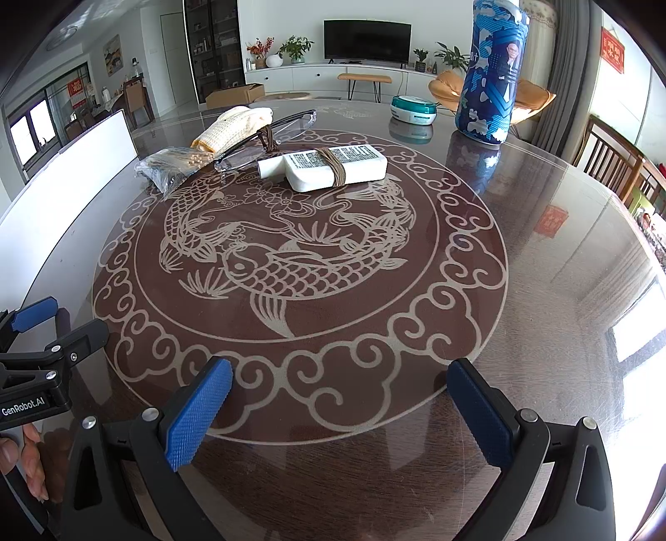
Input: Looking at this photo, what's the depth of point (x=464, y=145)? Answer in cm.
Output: 28.2 centimeters
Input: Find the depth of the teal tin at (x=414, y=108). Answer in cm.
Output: 30.0 centimeters
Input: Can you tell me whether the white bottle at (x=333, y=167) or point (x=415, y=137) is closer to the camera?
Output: the white bottle at (x=333, y=167)
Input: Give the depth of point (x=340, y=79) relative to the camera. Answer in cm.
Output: 185.8 centimeters
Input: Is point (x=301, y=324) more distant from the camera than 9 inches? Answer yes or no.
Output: no
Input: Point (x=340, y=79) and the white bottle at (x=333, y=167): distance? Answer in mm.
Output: 2503 millimeters
